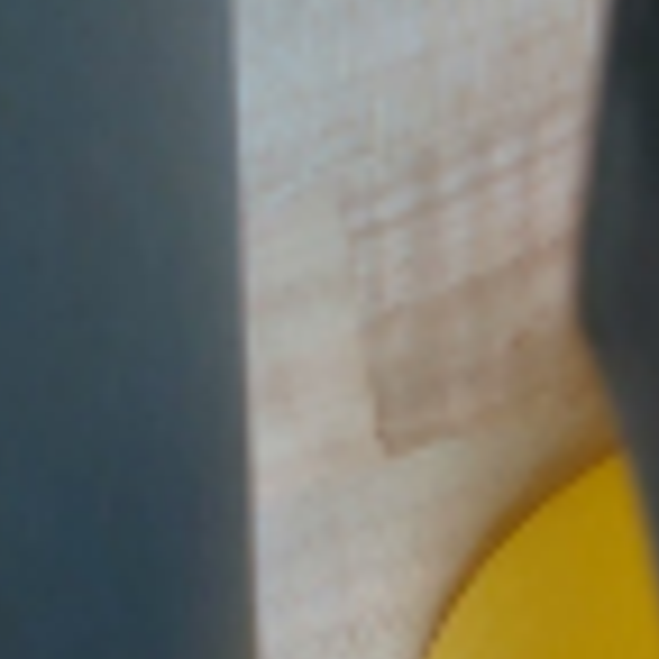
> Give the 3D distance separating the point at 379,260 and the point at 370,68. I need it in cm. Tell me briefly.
Approximately 1.9 cm.
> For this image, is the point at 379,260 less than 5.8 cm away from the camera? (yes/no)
No.
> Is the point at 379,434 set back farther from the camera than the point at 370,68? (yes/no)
Yes.
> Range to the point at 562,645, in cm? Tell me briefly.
The camera is 13.3 cm from the point at 562,645.
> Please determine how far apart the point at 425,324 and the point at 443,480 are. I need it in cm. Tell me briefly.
About 2.1 cm, straight-line.
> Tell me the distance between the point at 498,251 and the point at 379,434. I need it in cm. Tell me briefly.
About 2.5 cm, straight-line.
